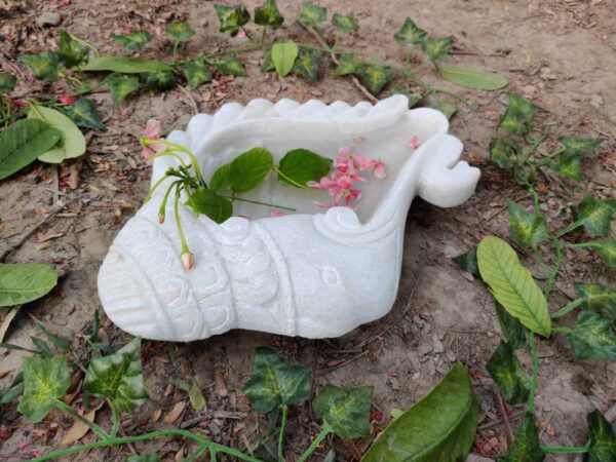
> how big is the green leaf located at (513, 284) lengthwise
9.2 cm.
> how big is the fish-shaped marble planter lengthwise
28.7 cm.
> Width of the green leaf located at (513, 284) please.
3.4 cm.
